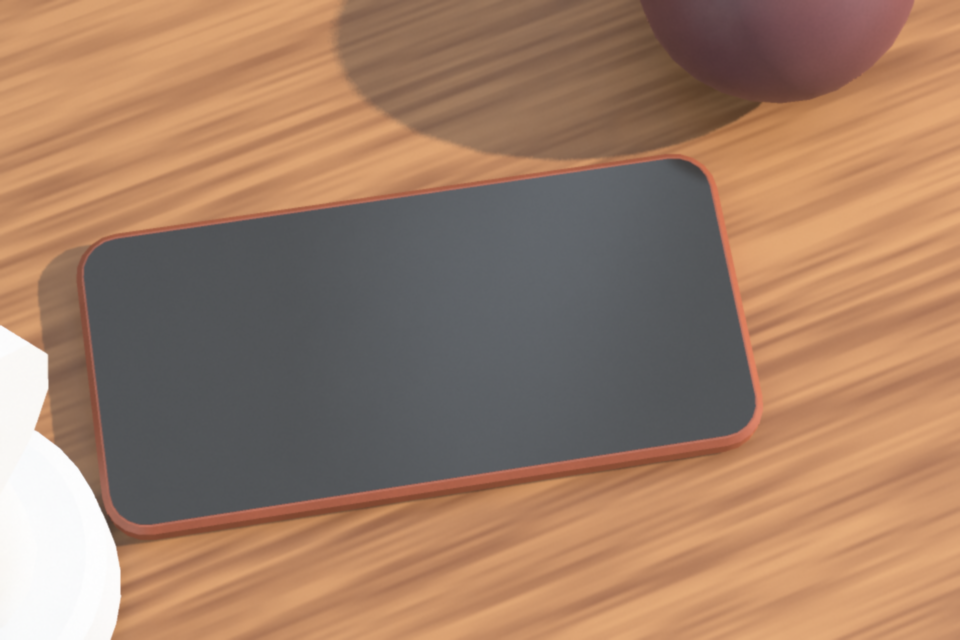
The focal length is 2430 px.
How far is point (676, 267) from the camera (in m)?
0.60
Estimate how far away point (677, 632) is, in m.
0.57
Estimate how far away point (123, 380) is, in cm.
58.4
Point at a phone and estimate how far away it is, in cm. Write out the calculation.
Pixel: (414, 346)
Edge pixels: (90, 393), (739, 293)
Size in pixels = √((739 - 90)² + (393 - 293)²) = 657 px
Real size ≈ 15.9 cm
Distance from the camera = focal length × real size / size in pixels = 2430 × 15.9 / 657 = 58.8 cm
